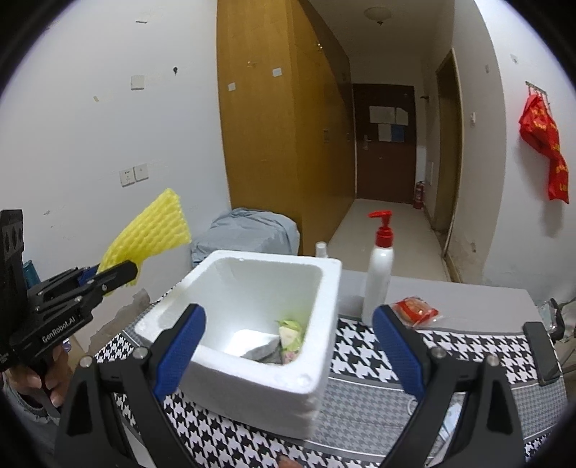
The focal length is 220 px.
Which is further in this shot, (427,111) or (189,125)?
(427,111)

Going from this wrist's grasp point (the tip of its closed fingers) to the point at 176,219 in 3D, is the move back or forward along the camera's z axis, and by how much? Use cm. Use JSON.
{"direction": "forward", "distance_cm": 4.4}

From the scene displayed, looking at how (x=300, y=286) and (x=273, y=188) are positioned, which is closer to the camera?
(x=300, y=286)

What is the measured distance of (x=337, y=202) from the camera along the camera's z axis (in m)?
2.484

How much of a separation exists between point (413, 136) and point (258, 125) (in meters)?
2.855

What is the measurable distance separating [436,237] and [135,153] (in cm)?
292.7

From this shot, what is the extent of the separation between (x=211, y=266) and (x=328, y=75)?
2.290m

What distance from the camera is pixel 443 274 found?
5.260 ft

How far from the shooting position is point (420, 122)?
267.0 centimetres

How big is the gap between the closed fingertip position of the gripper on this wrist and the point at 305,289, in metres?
0.147

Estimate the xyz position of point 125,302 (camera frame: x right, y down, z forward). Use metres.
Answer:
(-0.893, 0.312, 0.933)

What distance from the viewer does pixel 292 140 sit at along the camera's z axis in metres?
1.275

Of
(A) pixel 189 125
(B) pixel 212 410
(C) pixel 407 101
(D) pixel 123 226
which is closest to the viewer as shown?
(B) pixel 212 410

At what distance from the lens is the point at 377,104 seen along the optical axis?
2.846m

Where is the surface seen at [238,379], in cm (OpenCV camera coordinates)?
(-3.6, 9.5, 13.2)

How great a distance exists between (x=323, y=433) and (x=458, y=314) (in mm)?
339

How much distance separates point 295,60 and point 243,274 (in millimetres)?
1477

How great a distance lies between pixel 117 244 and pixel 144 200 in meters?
1.077

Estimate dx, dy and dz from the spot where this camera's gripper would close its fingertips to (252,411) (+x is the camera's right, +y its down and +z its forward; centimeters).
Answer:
(-3.5, 12.2, 3.5)

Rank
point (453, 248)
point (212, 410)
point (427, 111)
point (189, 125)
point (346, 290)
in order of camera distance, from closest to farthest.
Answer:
point (212, 410) < point (346, 290) < point (189, 125) < point (453, 248) < point (427, 111)

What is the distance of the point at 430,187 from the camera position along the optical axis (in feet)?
8.640

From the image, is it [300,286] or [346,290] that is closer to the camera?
[300,286]

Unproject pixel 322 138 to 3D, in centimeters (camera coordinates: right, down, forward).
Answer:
(29.1, -92.0, 173.4)

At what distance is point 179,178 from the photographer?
1190 millimetres

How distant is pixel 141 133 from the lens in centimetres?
87.2

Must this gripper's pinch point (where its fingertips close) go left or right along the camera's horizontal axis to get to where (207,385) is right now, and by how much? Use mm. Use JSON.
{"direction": "left", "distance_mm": 75}

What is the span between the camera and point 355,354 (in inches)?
12.08
